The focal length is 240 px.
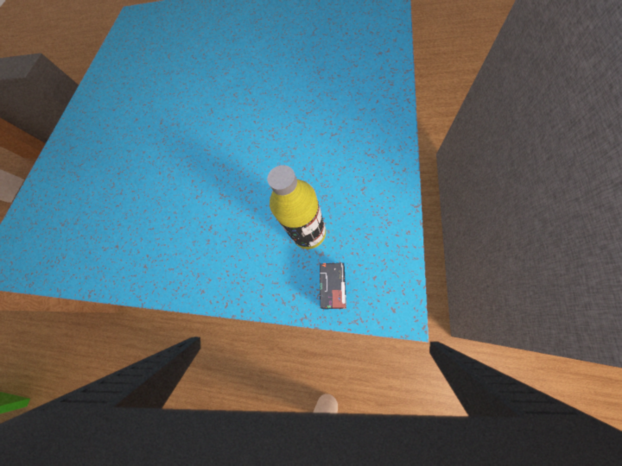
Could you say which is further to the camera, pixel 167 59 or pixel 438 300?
pixel 438 300

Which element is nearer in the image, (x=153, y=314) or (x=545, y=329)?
(x=545, y=329)

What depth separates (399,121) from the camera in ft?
1.527

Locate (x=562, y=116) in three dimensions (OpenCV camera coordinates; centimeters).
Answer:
(54.4, -25.1, 51.2)

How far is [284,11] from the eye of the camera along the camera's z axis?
646 millimetres

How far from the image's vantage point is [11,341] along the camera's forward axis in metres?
1.373

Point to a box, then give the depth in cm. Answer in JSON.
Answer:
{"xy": [333, 286], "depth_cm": 34.0}

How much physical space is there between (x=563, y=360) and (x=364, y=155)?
48.14 inches

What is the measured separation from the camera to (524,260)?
23.90 inches

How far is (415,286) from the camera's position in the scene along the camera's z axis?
1.179 feet

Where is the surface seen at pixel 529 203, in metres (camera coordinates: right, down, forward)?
(0.553, -0.076, 0.601)

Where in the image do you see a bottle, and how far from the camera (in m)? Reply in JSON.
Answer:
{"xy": [296, 208], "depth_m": 0.280}

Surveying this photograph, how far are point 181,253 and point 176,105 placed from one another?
392 mm

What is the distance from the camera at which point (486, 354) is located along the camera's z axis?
993mm

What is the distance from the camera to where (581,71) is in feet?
1.550

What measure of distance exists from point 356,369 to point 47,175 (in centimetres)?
121.9

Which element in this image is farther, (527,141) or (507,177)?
(507,177)

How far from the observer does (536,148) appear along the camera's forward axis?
0.583m

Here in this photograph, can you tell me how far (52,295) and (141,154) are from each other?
1.093 feet
